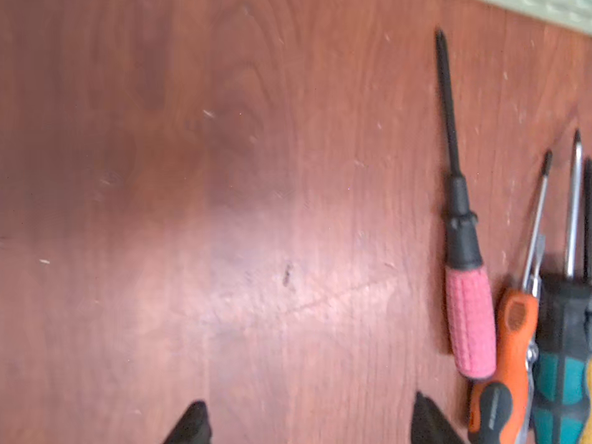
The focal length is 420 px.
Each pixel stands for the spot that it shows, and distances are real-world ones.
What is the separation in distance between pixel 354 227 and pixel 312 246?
0.85 inches

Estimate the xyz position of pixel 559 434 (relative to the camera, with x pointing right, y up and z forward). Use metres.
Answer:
(0.146, -0.108, 0.238)

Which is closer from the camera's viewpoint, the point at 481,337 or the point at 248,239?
the point at 248,239

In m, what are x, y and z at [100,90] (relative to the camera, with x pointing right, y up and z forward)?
(-0.074, 0.048, 0.159)

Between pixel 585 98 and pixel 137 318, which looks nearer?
pixel 137 318

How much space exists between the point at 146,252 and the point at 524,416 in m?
0.226

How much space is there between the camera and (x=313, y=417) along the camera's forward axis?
219mm

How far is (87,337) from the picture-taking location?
0.180 metres

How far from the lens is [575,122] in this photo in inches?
8.73

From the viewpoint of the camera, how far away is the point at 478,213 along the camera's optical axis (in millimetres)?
218

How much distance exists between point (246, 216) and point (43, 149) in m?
0.080

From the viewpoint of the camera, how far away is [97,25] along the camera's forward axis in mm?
154

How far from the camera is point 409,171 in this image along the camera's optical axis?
0.662 feet

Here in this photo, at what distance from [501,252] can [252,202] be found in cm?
14.0

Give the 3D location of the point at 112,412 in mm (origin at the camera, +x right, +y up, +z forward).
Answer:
(-76, -73, 190)

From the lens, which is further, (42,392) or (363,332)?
(363,332)

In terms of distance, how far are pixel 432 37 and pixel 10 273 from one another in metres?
0.200

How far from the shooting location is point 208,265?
186mm

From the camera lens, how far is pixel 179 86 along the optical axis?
16.6 cm

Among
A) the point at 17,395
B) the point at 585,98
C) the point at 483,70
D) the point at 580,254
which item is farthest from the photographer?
the point at 580,254

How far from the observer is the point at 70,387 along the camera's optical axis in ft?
0.601

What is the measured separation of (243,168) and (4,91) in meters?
0.090

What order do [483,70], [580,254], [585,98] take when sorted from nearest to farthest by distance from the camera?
1. [483,70]
2. [585,98]
3. [580,254]
